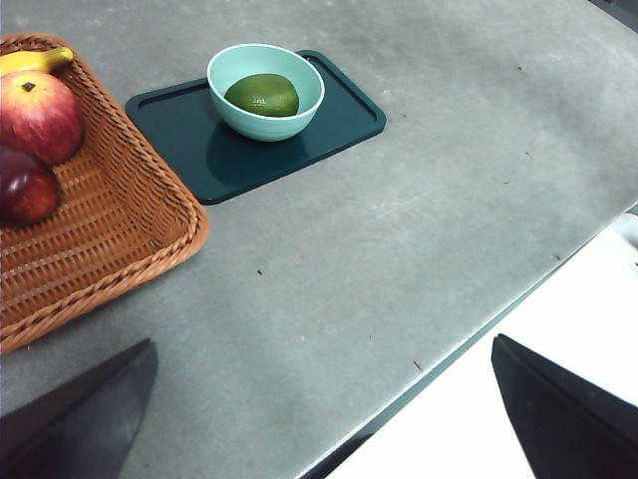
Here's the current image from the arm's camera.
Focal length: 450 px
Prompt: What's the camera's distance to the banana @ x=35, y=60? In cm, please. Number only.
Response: 39.9

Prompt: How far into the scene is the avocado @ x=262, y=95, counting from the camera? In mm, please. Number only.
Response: 474

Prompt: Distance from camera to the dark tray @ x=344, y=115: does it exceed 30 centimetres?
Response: Yes.

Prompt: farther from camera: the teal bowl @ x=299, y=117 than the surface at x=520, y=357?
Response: Yes.

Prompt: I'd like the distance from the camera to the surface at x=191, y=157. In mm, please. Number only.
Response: 465

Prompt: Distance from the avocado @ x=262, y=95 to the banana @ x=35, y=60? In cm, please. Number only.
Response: 20.4

